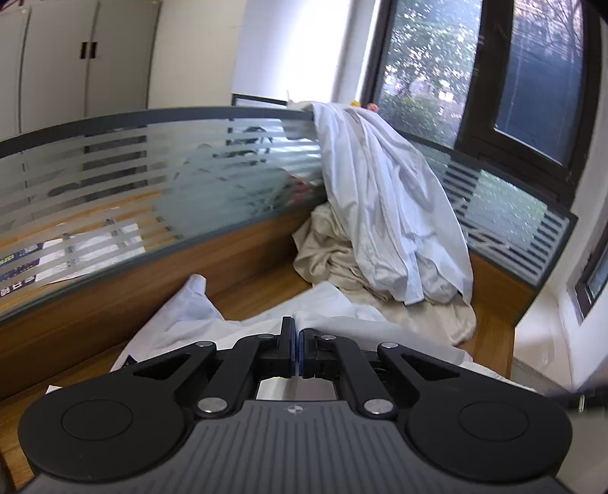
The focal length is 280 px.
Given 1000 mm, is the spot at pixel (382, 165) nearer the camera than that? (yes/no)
yes
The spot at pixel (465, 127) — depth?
1261 mm
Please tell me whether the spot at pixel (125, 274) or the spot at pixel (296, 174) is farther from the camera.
the spot at pixel (296, 174)
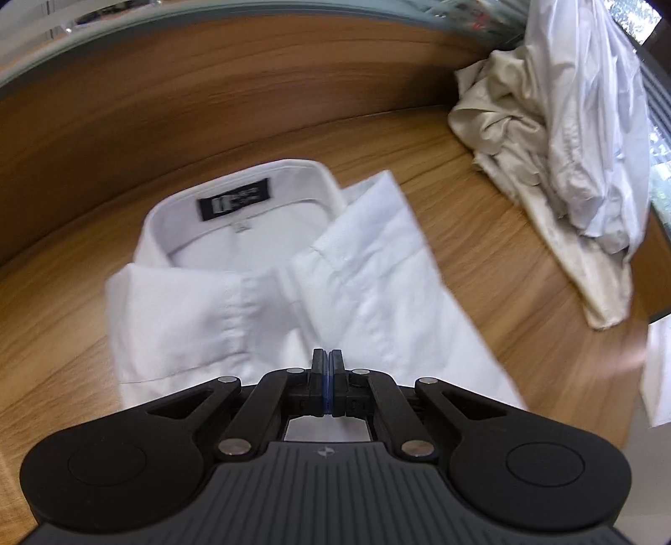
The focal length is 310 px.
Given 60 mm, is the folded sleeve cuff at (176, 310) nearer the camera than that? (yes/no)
no
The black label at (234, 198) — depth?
215 mm
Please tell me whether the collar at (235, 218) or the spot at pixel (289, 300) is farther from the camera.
the collar at (235, 218)
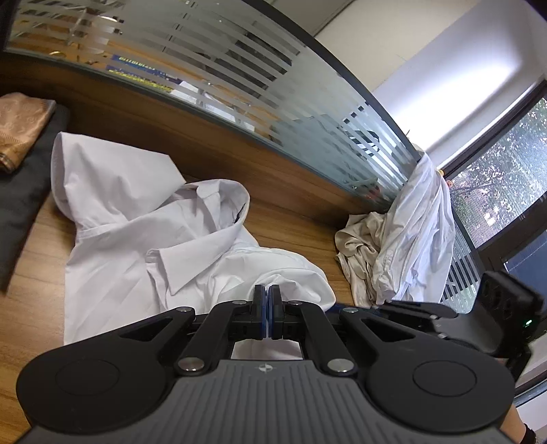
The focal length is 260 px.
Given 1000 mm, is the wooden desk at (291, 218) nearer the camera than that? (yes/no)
yes
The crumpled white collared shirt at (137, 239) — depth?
311 mm
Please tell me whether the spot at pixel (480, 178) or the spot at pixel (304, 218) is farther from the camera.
the spot at pixel (480, 178)
